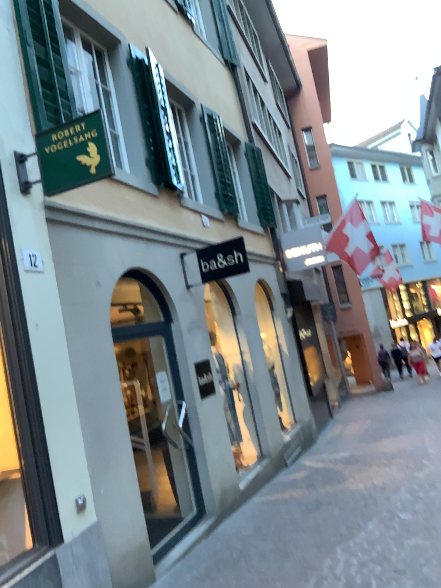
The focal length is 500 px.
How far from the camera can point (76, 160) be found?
3344 millimetres

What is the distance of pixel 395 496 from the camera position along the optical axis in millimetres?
4730

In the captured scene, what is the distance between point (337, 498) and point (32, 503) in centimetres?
310

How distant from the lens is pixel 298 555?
383 centimetres

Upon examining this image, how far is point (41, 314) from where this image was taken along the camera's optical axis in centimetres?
336

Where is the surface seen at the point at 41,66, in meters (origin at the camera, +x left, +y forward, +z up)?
(1.43, 3.98, 1.78)

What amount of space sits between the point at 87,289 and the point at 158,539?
232cm

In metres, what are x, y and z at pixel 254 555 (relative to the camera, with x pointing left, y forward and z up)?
(-0.29, 3.98, -2.15)

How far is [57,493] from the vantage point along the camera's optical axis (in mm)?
3145

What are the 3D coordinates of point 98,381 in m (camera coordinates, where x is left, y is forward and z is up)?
(0.93, 3.83, -0.72)

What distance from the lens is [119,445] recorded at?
392 centimetres

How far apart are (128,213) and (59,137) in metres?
1.36

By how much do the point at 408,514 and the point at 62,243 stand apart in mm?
3671

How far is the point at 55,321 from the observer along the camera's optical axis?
3.48 meters

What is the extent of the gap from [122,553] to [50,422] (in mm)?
1210

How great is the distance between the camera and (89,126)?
3.39 m

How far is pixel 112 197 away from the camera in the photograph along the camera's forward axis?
187 inches
